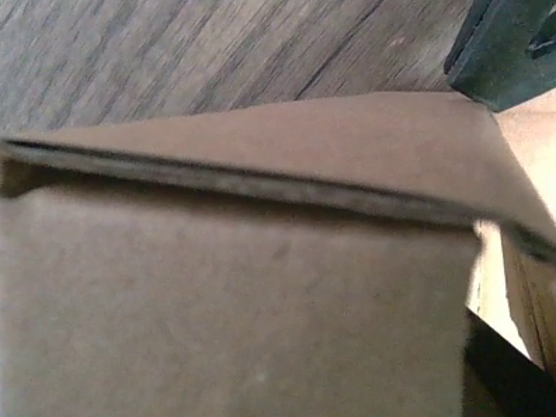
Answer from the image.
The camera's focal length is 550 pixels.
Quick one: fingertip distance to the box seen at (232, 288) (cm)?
5.0 cm
